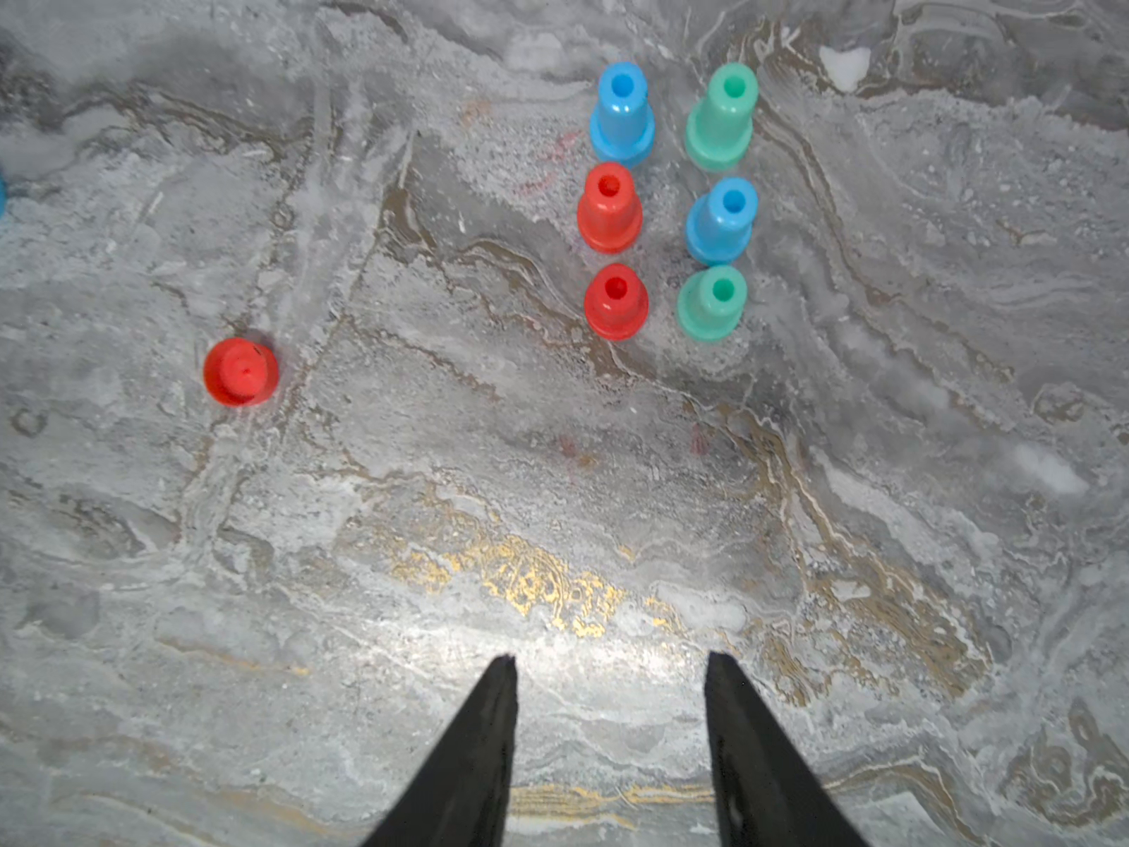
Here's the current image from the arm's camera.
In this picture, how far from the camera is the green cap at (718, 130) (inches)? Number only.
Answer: 6.9
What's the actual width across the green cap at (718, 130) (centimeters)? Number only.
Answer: 2.2
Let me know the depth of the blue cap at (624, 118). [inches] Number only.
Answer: 6.7
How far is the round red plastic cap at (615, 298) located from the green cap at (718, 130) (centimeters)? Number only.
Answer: 6.9
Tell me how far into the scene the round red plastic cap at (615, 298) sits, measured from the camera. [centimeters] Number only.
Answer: 17.4
